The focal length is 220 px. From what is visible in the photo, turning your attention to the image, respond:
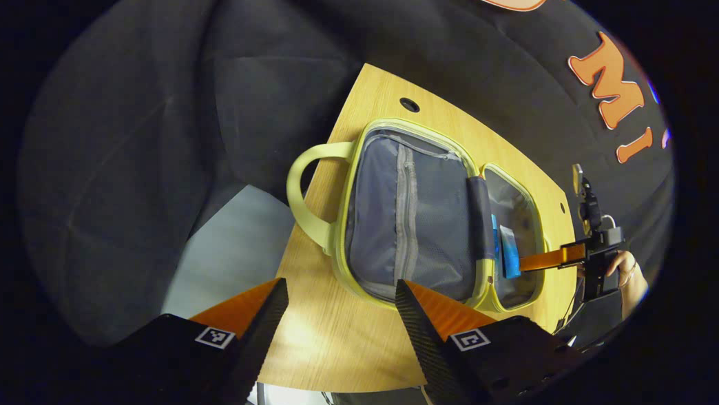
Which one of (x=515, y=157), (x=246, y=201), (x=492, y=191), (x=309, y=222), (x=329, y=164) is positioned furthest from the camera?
(x=246, y=201)

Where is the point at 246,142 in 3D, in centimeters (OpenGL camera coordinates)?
(-38.5, 23.1, -65.4)

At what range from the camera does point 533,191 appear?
60.1cm

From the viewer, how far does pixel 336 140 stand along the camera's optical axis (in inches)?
14.47

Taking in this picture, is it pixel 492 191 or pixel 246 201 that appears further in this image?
pixel 246 201

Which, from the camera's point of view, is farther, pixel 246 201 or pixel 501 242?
pixel 246 201

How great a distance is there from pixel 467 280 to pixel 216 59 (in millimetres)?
742

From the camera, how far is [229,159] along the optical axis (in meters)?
0.713

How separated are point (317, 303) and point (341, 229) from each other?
0.368ft

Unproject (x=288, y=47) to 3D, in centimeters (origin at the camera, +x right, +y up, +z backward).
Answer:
(-17.4, 45.3, -41.2)

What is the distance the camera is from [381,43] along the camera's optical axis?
419mm

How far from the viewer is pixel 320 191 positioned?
29.7cm

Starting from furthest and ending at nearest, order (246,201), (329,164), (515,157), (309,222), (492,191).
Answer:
(246,201)
(515,157)
(492,191)
(329,164)
(309,222)

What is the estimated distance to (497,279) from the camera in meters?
0.354

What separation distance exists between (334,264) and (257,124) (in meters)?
0.602

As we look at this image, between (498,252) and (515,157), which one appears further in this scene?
(515,157)

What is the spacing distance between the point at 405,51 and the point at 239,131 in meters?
0.573

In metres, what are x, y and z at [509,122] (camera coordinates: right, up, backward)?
(0.485, 0.276, -0.541)

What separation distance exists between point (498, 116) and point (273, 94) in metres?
0.685

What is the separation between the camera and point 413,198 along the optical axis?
323mm

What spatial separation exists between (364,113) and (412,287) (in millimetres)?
402

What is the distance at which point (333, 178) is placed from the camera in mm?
311

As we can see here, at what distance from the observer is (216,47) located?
0.313 m
